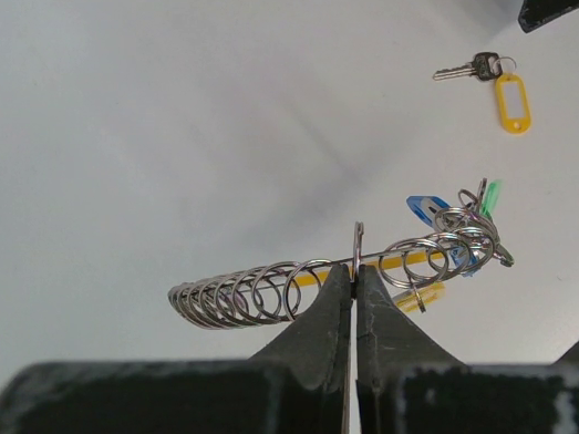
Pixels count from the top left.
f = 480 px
- estimated 3D distance, the spot at pixel x=185, y=28 to the spot at pixel x=81, y=164: 140 millimetres
- the spot at pixel x=99, y=420–the spot at pixel x=433, y=33 distance: 392 millimetres
- the spot at pixel x=99, y=420 camera range: 34 millimetres
- range to the spot at pixel x=189, y=134: 397 millimetres
- distance the spot at pixel x=189, y=134 to the spot at pixel x=275, y=72: 84 millimetres
- the spot at pixel x=423, y=55 distance from lens: 367 millimetres
- camera-to-spot at pixel x=81, y=164 distance: 412 millimetres
